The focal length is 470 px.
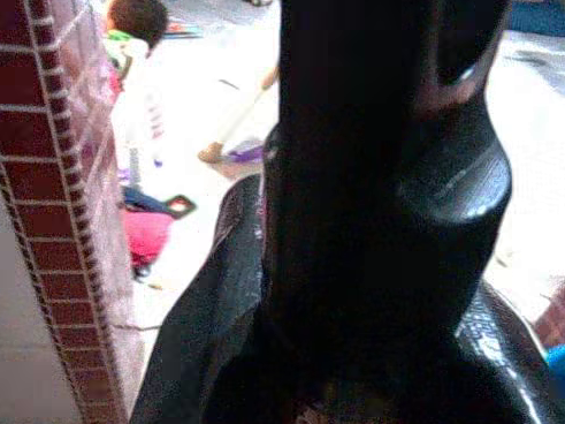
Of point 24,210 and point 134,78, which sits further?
point 134,78

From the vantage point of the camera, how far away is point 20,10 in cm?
31.6

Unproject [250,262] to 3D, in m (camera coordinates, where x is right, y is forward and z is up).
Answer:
(-0.005, 0.067, -0.007)

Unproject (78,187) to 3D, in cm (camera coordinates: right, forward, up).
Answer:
(-18.5, 43.0, 2.3)

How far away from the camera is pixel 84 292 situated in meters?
0.529

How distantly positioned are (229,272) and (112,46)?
0.956 metres

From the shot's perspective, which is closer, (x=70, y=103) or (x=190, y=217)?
(x=70, y=103)

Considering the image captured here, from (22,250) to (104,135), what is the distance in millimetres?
145

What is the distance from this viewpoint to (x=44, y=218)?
1.466 ft

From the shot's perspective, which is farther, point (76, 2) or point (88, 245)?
point (88, 245)

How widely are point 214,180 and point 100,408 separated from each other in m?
0.687

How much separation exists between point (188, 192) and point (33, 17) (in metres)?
0.924

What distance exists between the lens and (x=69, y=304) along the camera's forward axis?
54.3cm

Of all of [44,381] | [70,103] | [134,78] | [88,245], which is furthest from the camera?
[134,78]

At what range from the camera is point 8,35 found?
32.7 centimetres

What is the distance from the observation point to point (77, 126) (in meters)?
0.409

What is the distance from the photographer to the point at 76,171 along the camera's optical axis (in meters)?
0.417

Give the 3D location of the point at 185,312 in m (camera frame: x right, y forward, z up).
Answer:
(-0.013, 0.064, -0.014)

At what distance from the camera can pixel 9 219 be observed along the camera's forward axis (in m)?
0.453

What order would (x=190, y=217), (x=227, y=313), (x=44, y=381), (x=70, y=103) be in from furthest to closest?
(x=190, y=217) > (x=44, y=381) > (x=70, y=103) > (x=227, y=313)

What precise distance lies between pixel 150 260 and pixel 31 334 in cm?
45.4

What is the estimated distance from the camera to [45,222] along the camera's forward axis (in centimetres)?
45.1

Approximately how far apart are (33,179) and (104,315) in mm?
216
